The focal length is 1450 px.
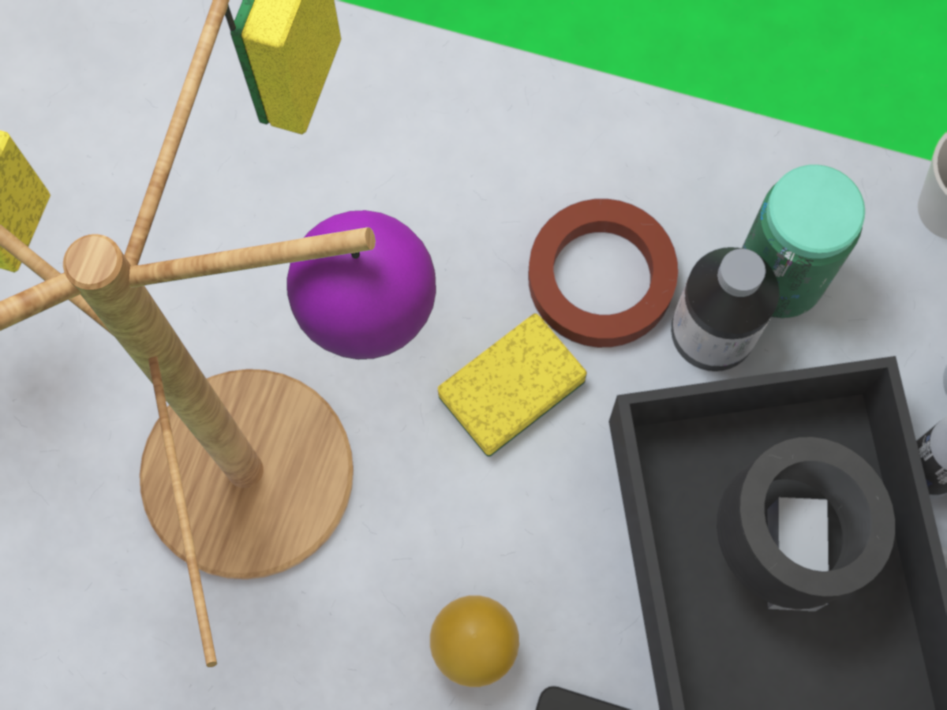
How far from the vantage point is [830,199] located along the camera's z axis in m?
0.995

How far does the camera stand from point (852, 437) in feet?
3.559

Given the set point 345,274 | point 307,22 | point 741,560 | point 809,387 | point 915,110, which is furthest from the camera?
point 915,110

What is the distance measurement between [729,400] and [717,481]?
65 millimetres

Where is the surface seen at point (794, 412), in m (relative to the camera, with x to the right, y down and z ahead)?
(0.241, 0.044, 1.091)

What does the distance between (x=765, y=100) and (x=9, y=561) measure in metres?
1.201

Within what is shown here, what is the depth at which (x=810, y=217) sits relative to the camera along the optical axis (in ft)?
3.253

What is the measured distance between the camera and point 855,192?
3.270ft

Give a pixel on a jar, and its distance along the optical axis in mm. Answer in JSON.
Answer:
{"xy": [806, 233], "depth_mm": 988}

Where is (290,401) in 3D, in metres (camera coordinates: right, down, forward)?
(-0.137, 0.035, 1.087)

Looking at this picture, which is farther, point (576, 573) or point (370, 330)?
point (576, 573)

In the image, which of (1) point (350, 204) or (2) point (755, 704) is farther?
(1) point (350, 204)

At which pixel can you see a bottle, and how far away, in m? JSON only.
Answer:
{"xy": [724, 308], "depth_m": 1.005}

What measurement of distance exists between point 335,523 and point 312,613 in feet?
0.219

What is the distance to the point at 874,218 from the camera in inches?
44.92

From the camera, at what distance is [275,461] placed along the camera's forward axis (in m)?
1.074

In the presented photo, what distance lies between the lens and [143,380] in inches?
43.60

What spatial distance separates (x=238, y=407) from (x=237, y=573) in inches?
4.90

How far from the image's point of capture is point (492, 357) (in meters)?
1.084
